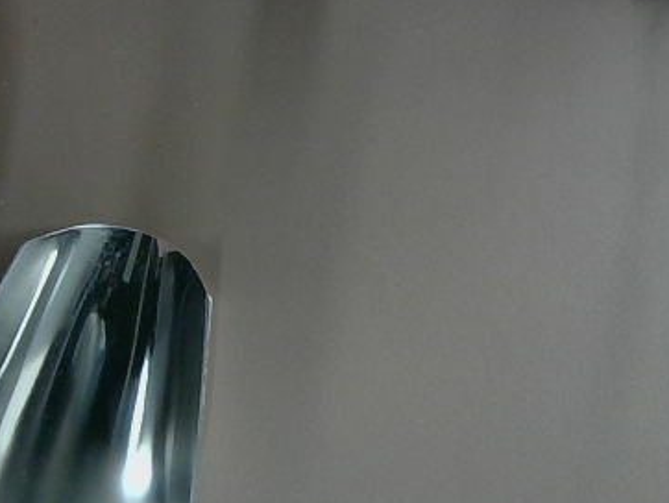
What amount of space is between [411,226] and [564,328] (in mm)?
71

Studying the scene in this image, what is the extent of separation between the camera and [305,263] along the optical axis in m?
0.325

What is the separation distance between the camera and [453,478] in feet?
1.101

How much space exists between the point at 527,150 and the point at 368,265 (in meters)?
0.075

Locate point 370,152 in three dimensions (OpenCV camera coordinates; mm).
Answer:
(14, -38, 323)

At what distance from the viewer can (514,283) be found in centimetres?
33.1

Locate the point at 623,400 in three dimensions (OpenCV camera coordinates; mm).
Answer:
(111, 57, 338)

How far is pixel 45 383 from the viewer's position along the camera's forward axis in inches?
11.74

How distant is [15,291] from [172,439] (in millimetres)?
76

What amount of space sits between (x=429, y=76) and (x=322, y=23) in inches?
1.79

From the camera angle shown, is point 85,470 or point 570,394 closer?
point 85,470

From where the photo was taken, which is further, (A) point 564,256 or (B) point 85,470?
(A) point 564,256

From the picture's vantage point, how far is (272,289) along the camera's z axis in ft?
1.066

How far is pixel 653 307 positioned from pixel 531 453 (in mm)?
73

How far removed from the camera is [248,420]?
329 millimetres

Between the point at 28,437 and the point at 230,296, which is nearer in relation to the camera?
the point at 28,437

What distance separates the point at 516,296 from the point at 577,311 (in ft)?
0.080

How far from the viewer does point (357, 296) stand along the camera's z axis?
0.327 m

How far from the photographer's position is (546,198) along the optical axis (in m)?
0.329

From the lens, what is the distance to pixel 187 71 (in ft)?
1.033

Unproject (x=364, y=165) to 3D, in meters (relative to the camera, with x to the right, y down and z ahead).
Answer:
(0.012, -0.033, 0.323)
